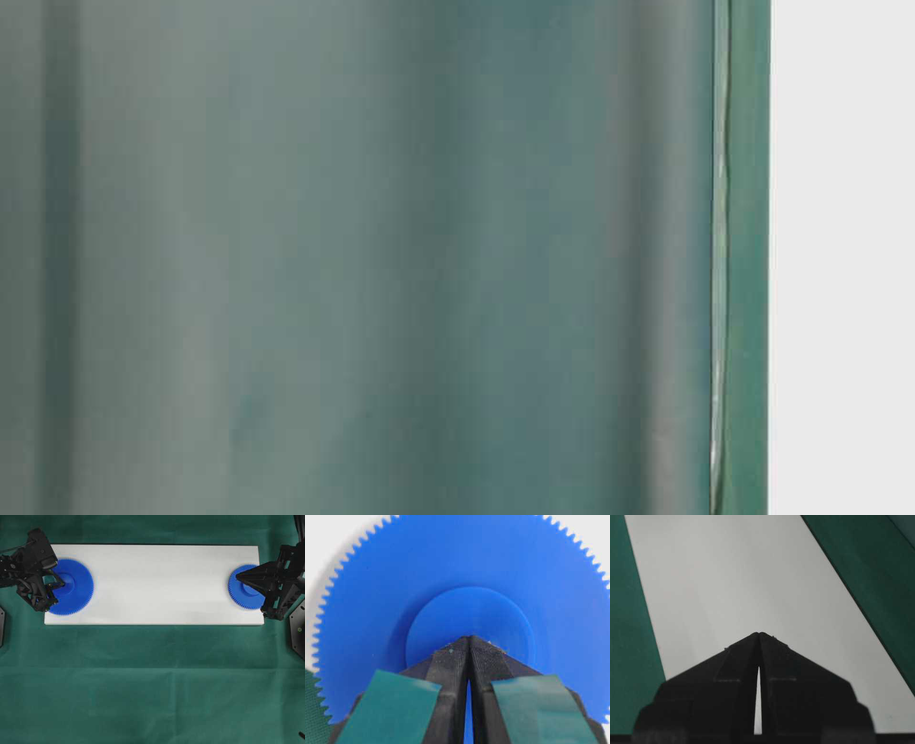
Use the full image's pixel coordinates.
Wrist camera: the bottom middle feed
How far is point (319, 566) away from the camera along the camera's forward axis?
0.18m

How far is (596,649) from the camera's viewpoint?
6.55 inches

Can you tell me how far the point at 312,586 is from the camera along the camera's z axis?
175mm

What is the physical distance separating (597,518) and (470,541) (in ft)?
0.21

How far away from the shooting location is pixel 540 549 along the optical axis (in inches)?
6.54

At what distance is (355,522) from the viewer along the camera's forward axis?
0.572 feet

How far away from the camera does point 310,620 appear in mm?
175

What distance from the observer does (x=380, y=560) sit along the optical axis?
6.42 inches

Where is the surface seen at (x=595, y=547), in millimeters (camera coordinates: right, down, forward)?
(66, -39, 175)

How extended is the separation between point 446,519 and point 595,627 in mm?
83

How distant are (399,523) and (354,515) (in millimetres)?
26

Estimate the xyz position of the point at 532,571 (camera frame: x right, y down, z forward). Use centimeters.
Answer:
(3.4, -2.6, 16.6)

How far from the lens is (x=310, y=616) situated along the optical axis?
0.17m
